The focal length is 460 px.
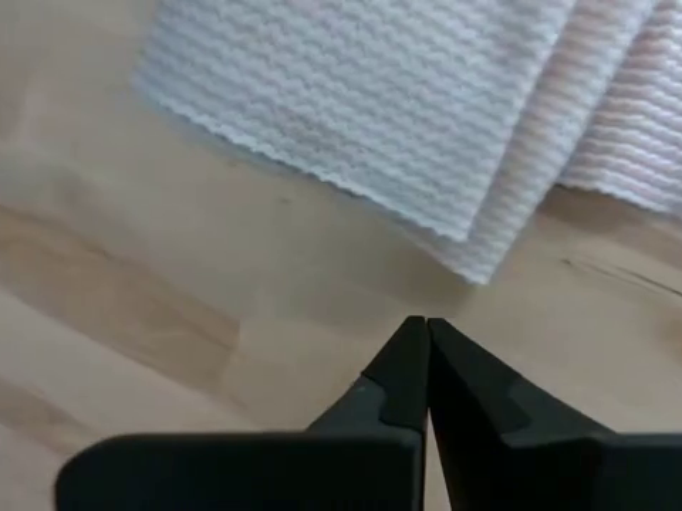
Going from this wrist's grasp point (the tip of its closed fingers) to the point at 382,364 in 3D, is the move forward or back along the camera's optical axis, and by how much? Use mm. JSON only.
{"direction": "back", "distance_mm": 29}

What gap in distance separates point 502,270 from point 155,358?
0.356ft

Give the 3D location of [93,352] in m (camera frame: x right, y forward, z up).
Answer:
(-0.079, 0.155, -0.031)

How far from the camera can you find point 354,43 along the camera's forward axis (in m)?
0.112

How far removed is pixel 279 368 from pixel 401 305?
4.2 centimetres

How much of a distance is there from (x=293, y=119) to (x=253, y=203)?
0.028 m

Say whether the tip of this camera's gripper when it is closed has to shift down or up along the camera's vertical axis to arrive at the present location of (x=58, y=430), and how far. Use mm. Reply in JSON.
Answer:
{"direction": "down", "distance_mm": 40}

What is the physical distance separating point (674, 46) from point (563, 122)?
3.2 centimetres

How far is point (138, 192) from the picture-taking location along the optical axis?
5.67 inches

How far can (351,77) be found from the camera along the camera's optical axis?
114 mm

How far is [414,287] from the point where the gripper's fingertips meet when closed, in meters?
0.021

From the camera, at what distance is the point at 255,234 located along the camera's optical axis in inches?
5.35

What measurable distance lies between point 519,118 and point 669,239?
1.92 inches

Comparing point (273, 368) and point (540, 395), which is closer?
point (540, 395)

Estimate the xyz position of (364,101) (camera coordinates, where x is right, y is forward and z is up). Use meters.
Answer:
(0.006, 0.115, 0.038)

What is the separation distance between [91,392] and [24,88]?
3.84 inches

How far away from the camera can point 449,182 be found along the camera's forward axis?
11.3 cm

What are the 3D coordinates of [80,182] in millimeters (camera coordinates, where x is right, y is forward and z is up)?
(-80, 149, 22)

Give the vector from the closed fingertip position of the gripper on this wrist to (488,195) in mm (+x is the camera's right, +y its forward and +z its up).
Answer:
(16, 5, 34)

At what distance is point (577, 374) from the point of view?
4.60 inches

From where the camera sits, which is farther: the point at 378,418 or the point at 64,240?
the point at 64,240

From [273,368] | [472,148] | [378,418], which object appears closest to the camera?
[378,418]

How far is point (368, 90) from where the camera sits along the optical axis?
4.47 inches

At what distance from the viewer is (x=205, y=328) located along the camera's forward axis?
0.143m

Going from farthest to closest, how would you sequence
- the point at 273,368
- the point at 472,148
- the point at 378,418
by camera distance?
the point at 273,368 → the point at 472,148 → the point at 378,418

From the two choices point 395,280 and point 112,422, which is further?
point 112,422

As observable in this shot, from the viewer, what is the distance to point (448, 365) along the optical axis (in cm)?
7.9
